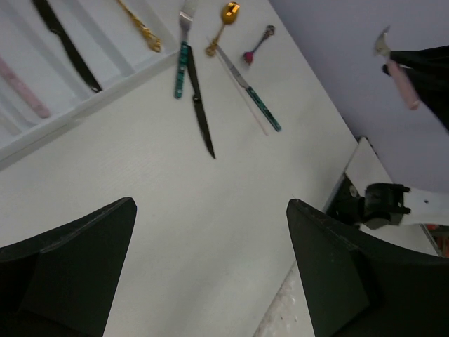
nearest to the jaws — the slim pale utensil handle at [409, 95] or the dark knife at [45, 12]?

The slim pale utensil handle is the closer one.

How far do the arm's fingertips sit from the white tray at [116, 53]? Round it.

Distance is 0.37 m.

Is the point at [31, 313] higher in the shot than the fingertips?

No.

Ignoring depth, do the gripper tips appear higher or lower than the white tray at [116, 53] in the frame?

The gripper tips are lower in the frame.

